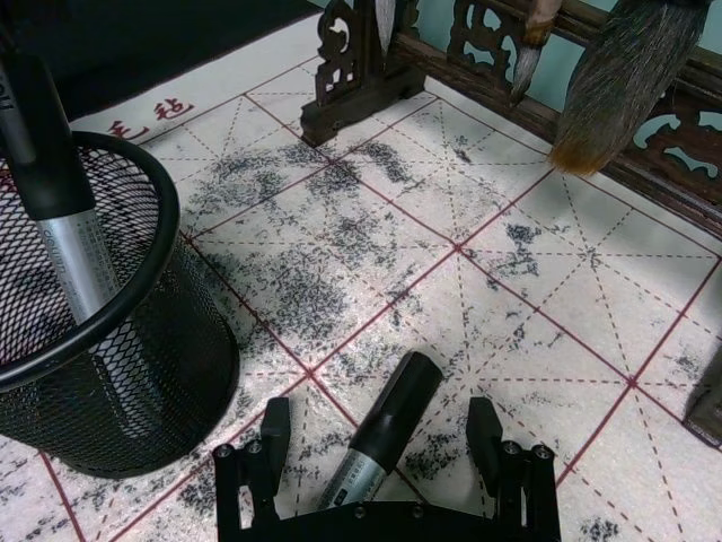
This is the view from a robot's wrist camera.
Subtracting the depth of the pen holder at (137, 391) from that of pixel (61, 44) gives twenty-three centimetres.
The camera's distance to pixel (24, 483) comes out to seventeen centimetres.
Of pixel (351, 217) and the marker at (386, 427), the one farther from the camera is pixel (351, 217).
Pixel (715, 399) lies at roughly seventeen centimetres from the camera.
Seen from the camera, pixel (668, 123) lies at a depth of seventeen centimetres.
Looking through the camera, pixel (599, 428) is about eighteen centimetres away.
The z-distance from the camera to pixel (82, 481) is seventeen centimetres.
